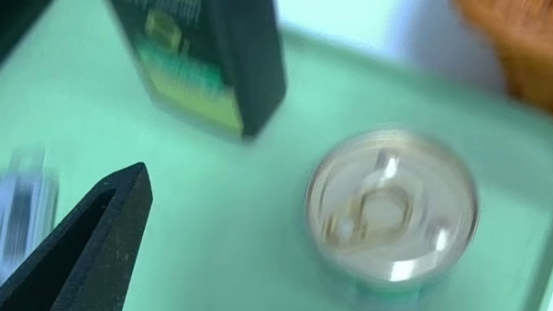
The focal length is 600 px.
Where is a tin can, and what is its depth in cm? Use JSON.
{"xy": [392, 206], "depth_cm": 23.3}
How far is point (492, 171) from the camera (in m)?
0.283
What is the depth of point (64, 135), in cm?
29.7
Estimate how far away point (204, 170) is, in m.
0.286
